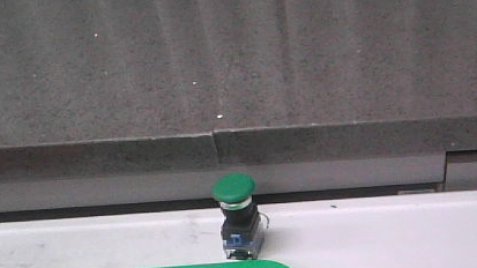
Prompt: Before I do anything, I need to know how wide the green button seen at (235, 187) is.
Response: 3.5 cm.

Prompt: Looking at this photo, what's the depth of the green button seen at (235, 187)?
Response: 49.4 cm.

